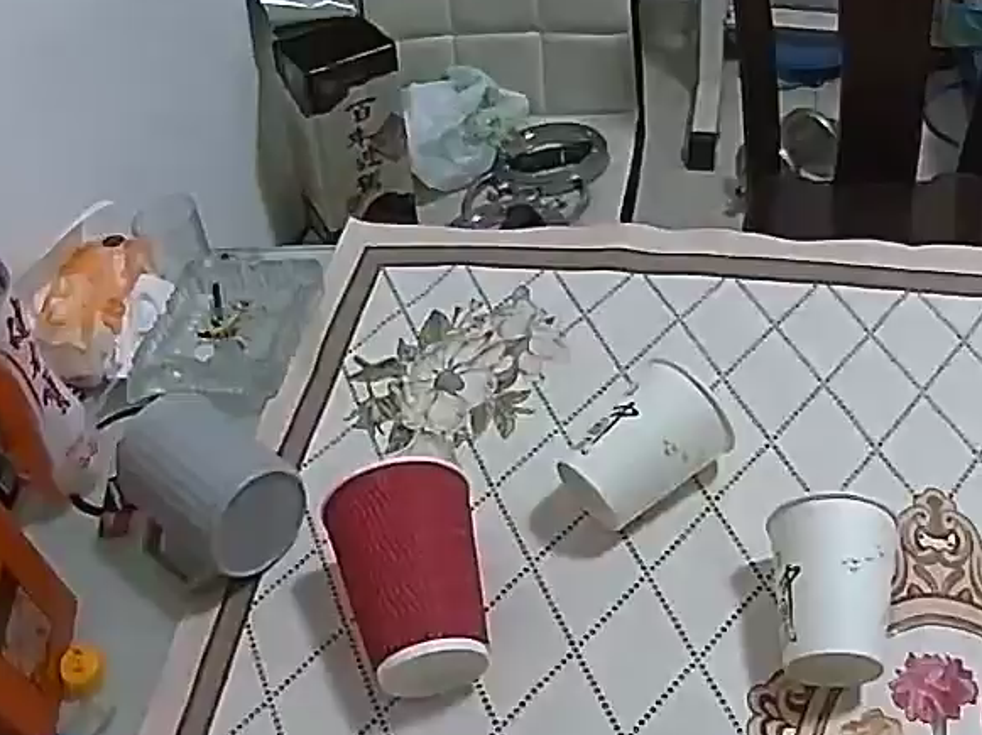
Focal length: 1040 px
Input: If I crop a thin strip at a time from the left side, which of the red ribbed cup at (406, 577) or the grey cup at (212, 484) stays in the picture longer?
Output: the red ribbed cup
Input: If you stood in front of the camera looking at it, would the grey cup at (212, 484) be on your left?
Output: no
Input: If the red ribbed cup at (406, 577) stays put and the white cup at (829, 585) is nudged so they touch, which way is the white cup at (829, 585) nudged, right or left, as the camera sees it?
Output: left
